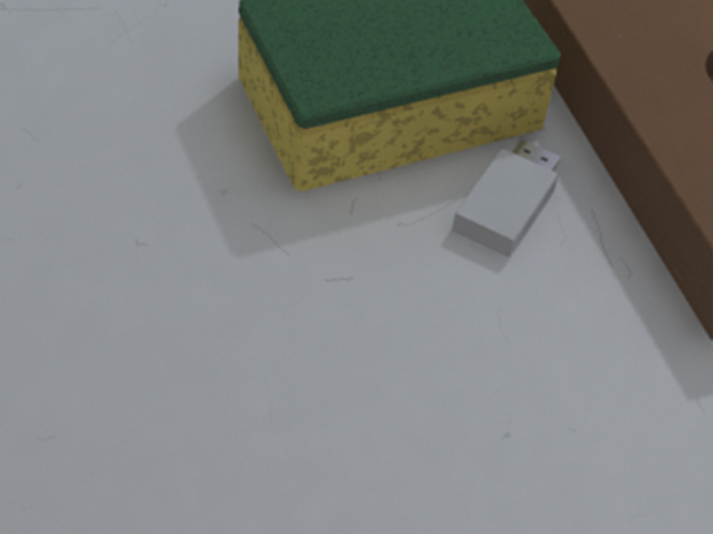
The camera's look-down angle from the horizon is 51°.
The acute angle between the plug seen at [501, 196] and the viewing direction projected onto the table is 25°.
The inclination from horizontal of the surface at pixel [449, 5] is 0°.
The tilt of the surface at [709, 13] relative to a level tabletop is 0°.
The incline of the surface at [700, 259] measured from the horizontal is 90°.
